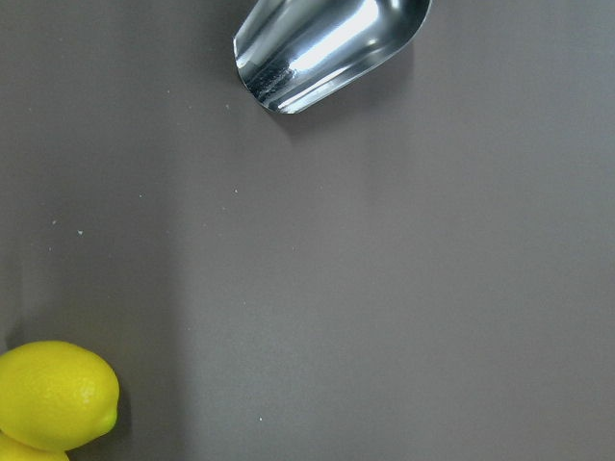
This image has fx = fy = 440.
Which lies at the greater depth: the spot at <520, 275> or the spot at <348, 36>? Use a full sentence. Comparing the spot at <348, 36> and the spot at <520, 275>, the more distant object is the spot at <520, 275>.
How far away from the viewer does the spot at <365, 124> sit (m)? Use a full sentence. From where the picture was taken, the spot at <365, 124> is about 0.339 meters away.
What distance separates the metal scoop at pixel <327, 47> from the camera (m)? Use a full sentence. Seen from the camera, the metal scoop at pixel <327, 47> lies at a depth of 0.312 meters.
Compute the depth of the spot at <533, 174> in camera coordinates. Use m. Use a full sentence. The distance from the camera to the spot at <533, 174> is 0.352 meters.
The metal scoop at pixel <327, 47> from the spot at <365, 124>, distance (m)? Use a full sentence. Measured point to point, the metal scoop at pixel <327, 47> and the spot at <365, 124> are 0.062 meters apart.
